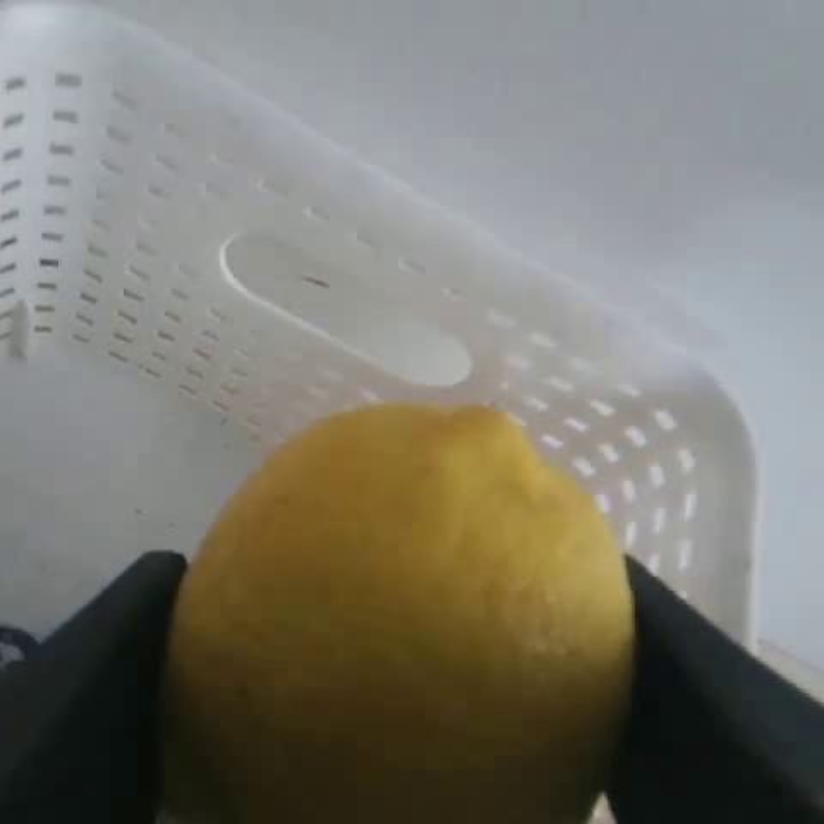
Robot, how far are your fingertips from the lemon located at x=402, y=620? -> Approximately 4.2 cm.
